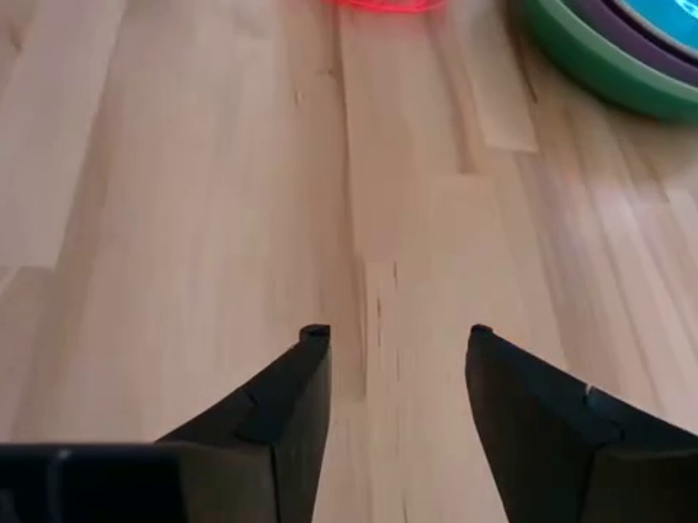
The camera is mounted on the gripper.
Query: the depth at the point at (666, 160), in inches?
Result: 13.6 in from the camera.
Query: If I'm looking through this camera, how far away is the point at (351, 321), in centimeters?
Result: It's roughly 22.8 cm from the lens.
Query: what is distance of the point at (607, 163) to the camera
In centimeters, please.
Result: I'd estimate 32.7 cm.
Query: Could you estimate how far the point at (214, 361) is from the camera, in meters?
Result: 0.206 m from the camera.
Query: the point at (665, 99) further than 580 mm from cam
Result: no
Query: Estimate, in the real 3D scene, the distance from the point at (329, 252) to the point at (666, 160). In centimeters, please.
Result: ~27.6 cm
